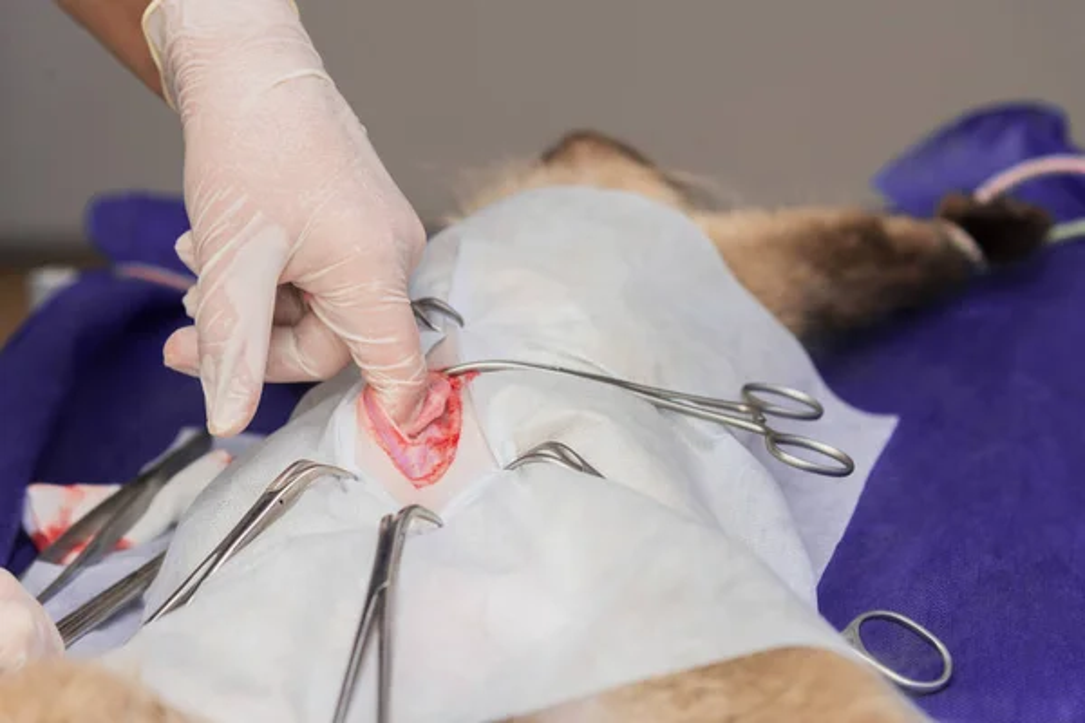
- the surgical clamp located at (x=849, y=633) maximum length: 16.5 cm.
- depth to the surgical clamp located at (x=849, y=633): 56.2 cm.
